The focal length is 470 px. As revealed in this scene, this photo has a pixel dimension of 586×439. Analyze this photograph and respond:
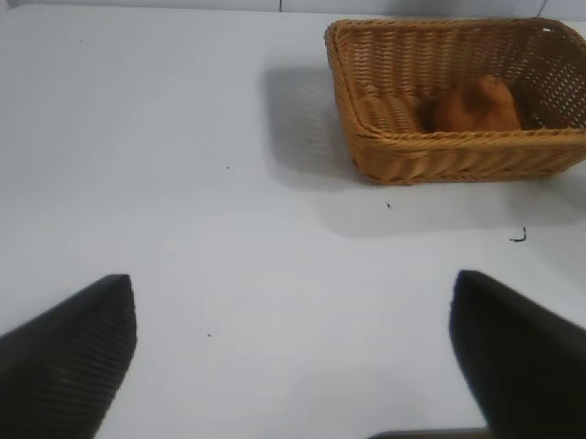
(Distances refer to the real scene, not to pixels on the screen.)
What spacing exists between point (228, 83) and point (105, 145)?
148 mm

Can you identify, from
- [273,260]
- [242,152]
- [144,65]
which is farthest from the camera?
[144,65]

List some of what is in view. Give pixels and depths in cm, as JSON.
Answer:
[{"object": "orange", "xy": [475, 107], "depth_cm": 44.1}, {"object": "basket", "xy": [439, 151], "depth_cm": 37.9}]

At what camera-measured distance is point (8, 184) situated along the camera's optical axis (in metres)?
0.407

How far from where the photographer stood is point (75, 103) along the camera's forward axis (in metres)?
0.473

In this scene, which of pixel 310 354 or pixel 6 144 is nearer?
pixel 310 354

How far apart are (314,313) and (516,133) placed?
0.214 m

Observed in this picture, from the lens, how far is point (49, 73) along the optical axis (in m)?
0.498

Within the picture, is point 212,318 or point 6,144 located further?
point 6,144

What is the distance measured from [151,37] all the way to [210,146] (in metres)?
0.193

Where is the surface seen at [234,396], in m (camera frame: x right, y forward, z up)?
(-0.043, 0.319, -0.127)

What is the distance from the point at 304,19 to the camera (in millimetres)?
605

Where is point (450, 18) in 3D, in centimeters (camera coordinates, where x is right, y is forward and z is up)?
(17.0, 53.5, 21.2)

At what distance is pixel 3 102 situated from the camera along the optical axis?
0.465 m

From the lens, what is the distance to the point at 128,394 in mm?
314

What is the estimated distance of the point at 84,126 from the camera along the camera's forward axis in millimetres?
455

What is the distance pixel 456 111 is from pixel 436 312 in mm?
195

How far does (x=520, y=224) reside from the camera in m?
0.429
